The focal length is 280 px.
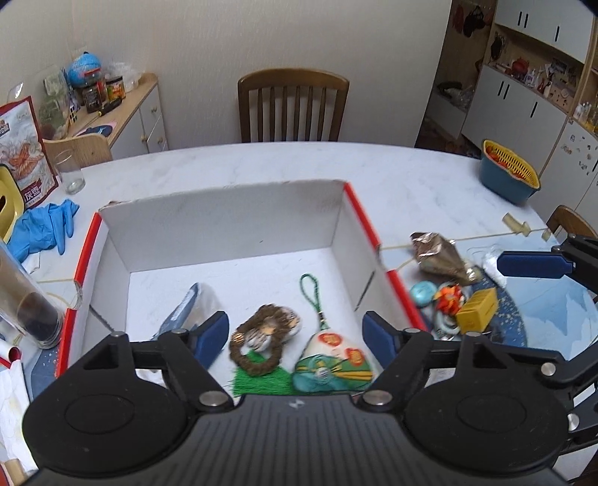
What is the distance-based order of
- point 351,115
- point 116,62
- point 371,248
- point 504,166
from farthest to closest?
point 351,115 > point 116,62 > point 504,166 > point 371,248

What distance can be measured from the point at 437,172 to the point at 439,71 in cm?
281.7

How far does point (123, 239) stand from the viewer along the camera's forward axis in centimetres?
28.0

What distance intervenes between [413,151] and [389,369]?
2.114 ft

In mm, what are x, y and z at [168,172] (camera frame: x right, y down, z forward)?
(-238, -144, 473)

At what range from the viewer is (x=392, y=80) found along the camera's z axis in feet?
3.57

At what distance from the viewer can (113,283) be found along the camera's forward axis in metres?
0.27

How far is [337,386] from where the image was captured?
22.2cm

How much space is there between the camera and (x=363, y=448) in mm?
41

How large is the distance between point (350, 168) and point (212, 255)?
0.32 metres

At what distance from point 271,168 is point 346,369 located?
377mm

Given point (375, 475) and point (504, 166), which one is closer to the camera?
point (375, 475)

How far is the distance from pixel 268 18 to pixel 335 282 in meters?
1.04

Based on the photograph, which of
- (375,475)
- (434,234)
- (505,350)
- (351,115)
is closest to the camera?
(375,475)

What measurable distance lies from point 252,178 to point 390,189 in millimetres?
250

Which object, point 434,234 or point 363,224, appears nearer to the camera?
point 363,224

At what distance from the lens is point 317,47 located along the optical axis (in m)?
0.93

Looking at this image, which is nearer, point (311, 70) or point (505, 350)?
point (505, 350)

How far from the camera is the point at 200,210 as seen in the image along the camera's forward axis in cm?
28.6

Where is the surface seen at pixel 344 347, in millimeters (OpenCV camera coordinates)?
(44, 91, 245)

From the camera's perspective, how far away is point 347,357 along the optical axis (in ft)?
0.78

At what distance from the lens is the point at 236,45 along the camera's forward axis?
85.9cm

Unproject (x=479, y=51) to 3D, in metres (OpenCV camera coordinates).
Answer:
(1.883, -2.024, 1.849)
